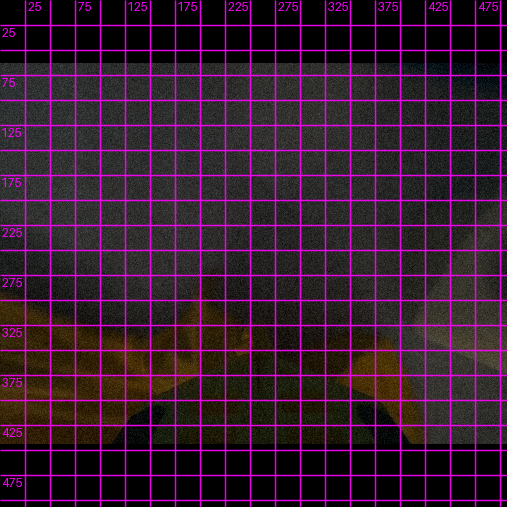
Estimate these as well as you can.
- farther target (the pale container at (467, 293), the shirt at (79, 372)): shirt
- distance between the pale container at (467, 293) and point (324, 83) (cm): 21.6
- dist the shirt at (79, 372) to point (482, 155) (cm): 40.6
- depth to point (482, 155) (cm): 29.1
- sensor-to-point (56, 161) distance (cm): 26.8
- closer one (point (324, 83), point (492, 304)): point (492, 304)
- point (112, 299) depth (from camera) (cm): 26.6
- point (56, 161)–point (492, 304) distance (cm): 34.1
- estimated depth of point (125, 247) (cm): 26.8
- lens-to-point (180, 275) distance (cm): 27.0
